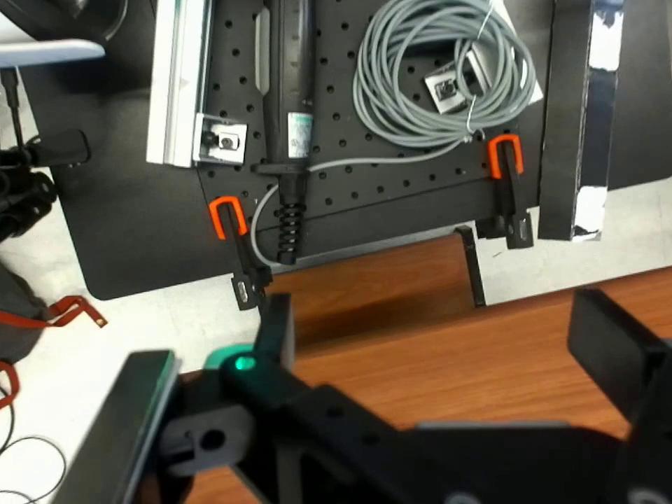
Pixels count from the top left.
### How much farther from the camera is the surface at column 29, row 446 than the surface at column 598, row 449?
128.9 cm

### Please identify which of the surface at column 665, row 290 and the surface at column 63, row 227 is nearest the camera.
the surface at column 665, row 290

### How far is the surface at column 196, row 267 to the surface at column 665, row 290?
46.7 cm

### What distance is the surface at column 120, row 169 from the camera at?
51.3 cm

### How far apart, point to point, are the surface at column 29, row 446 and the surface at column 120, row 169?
120.9 cm

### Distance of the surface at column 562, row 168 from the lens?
49.0 cm

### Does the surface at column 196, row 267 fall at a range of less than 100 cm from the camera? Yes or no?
yes

